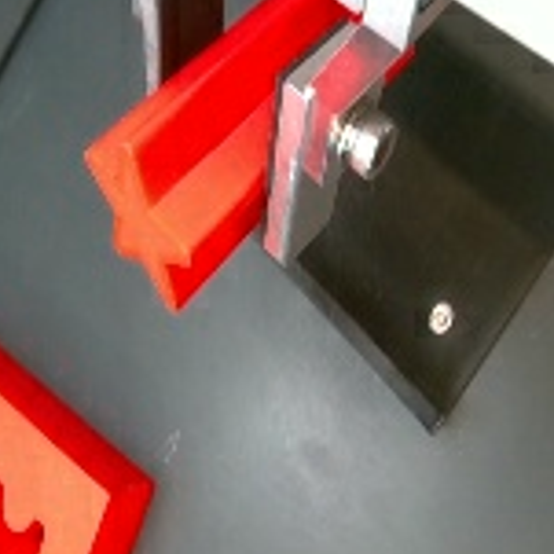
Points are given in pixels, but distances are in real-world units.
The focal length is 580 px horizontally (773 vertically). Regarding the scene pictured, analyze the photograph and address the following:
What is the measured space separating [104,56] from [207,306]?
0.480 ft

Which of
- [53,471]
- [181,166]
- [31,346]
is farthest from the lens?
[31,346]

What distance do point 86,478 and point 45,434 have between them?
3.1 centimetres

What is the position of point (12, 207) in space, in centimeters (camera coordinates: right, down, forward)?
(-18.0, -3.6, 37.2)

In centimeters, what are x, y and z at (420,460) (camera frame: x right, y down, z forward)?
(6.7, 6.6, 28.5)

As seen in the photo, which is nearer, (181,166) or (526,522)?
(181,166)

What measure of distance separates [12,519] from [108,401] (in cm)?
7.3

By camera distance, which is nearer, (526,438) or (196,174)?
(196,174)

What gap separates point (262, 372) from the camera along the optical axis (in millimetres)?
311

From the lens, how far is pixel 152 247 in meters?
0.126

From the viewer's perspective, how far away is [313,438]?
30.0 cm

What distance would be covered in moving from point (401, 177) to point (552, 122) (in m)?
0.068

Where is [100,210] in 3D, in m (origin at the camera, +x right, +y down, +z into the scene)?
(-0.111, -0.031, 0.352)

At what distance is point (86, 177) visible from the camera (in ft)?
1.174

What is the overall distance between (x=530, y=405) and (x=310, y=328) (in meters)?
0.104

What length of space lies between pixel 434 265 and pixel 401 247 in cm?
1.7

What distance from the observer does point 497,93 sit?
259 mm

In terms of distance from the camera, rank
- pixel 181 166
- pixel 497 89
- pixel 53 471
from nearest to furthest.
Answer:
pixel 181 166 → pixel 497 89 → pixel 53 471

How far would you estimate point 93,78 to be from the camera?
1.197 feet

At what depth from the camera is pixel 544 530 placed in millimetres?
268

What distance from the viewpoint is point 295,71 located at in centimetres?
11.3

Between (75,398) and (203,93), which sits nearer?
(203,93)

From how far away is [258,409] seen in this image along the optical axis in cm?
31.0
